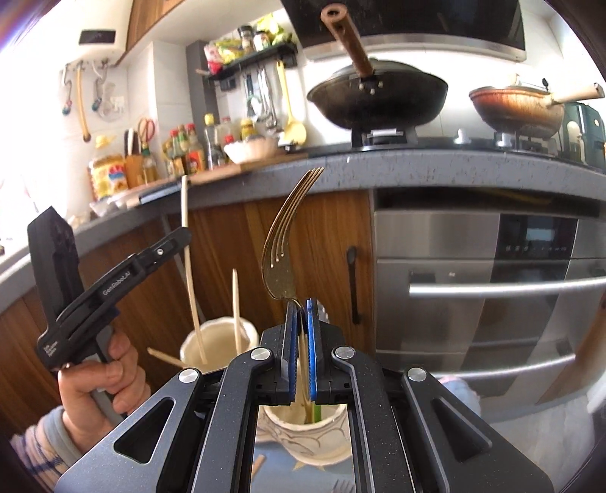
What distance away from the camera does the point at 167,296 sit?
1.685ft

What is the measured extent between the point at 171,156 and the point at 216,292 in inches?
23.61

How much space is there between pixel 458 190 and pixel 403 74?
0.244m

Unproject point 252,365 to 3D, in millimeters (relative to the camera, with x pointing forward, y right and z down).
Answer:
(70, -17, 38)

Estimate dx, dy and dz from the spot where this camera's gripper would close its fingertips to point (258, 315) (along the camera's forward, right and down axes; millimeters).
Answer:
(388, -105, 113)

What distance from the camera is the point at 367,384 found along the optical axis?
60 mm

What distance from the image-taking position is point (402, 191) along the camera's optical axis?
336mm

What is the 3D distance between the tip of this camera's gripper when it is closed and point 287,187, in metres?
0.238

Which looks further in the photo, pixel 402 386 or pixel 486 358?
pixel 486 358

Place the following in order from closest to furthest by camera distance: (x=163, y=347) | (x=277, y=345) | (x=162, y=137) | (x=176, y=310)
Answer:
(x=277, y=345)
(x=163, y=347)
(x=176, y=310)
(x=162, y=137)

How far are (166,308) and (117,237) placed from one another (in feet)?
0.712

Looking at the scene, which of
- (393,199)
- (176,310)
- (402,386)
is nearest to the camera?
(402,386)

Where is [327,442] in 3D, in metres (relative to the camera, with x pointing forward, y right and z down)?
(0.153, 0.021, 0.168)

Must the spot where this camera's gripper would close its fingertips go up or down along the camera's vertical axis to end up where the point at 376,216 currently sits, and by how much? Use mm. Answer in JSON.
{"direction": "up", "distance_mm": 86}

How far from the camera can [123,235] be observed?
1.309 ft

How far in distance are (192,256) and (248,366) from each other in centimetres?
51.7

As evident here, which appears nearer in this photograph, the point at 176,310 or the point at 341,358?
the point at 341,358

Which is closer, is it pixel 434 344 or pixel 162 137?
pixel 434 344

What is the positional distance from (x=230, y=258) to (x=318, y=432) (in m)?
0.384

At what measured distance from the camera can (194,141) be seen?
2.492ft

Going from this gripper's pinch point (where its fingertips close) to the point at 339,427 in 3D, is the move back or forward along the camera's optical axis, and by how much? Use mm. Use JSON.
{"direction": "forward", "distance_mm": 29}

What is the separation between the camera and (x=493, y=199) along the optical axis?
0.890ft

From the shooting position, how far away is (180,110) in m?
0.809

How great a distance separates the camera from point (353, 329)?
16.97 inches

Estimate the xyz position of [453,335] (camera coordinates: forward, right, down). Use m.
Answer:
(0.356, 0.284, 0.159)

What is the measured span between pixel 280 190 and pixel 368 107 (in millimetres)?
273

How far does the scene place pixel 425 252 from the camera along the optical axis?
32.0 cm
